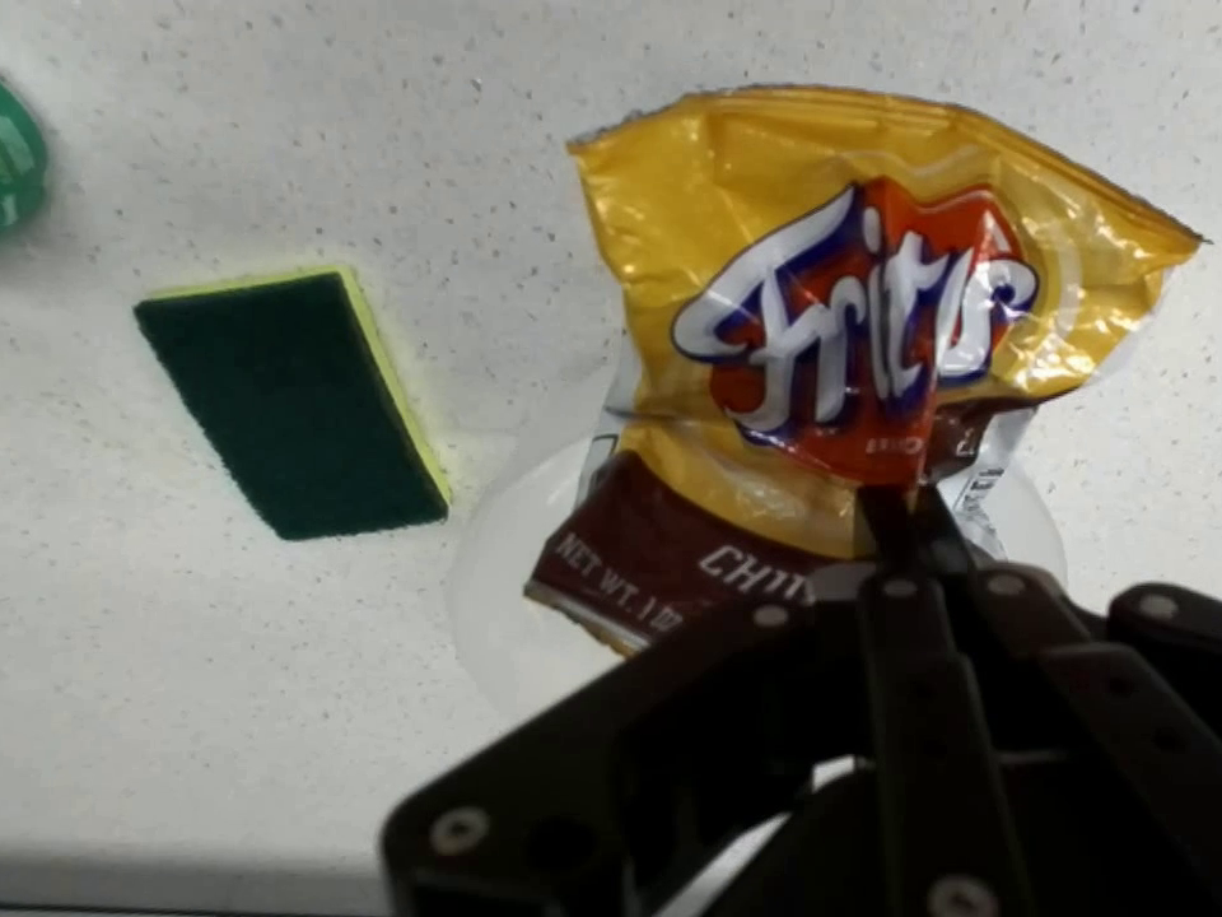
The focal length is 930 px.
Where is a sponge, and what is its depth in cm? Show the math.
Location: (267, 348)
Edges: (212, 444), (391, 365)
Size in pixels = √((391 - 212)² + (444 - 365)²) = 196 px
Actual size ≈ 7.2 cm
Depth = focal length × actual size / size in pixels = 930 × 7.2 / 196 = 34.2 cm
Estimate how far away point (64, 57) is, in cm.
26.8
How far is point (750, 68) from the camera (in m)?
0.28
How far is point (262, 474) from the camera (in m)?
0.34
